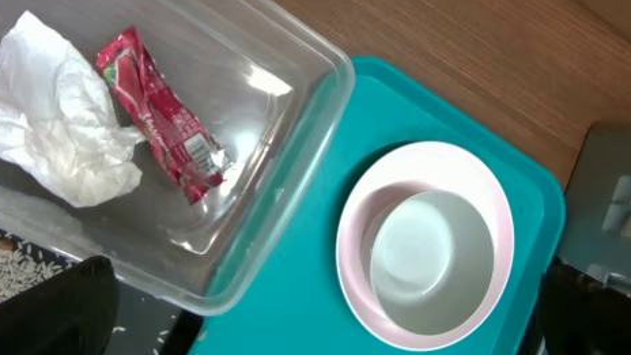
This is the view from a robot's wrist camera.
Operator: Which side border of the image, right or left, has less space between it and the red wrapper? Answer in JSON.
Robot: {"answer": "left"}
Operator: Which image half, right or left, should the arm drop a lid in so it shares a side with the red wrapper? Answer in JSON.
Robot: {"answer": "left"}
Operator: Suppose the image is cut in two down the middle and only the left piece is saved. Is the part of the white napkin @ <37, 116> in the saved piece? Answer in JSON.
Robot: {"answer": "yes"}
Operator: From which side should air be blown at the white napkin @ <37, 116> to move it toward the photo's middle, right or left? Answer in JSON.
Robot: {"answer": "left"}
